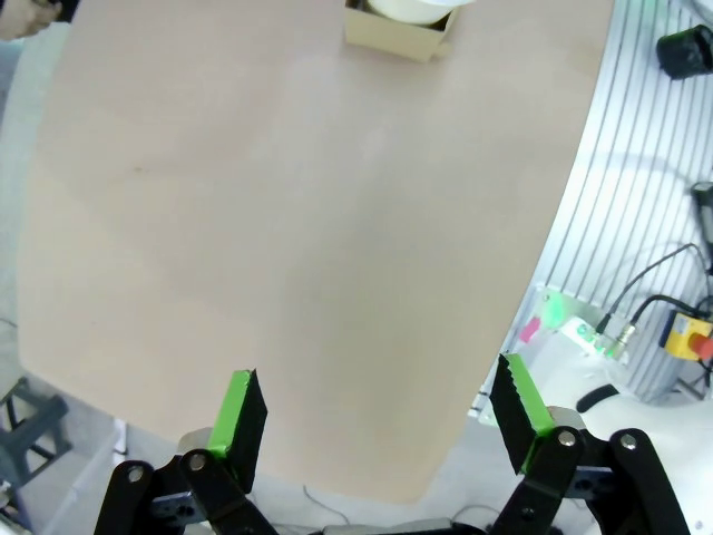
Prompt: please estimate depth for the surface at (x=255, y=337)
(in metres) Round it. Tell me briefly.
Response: The surface at (x=255, y=337) is at a depth of 0.43m.

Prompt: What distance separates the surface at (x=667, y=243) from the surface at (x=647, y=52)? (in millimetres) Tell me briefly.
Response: The actual distance between the surface at (x=667, y=243) and the surface at (x=647, y=52) is close to 329mm.

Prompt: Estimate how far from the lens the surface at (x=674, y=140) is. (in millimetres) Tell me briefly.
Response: The surface at (x=674, y=140) appears at a camera distance of 507mm.

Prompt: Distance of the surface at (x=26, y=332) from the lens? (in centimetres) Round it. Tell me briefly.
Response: The distance between the lens and the surface at (x=26, y=332) is 43cm.

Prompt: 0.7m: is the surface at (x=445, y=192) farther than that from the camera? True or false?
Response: False.

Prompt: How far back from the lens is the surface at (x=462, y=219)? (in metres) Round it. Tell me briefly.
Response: The distance from the camera to the surface at (x=462, y=219) is 0.40m.

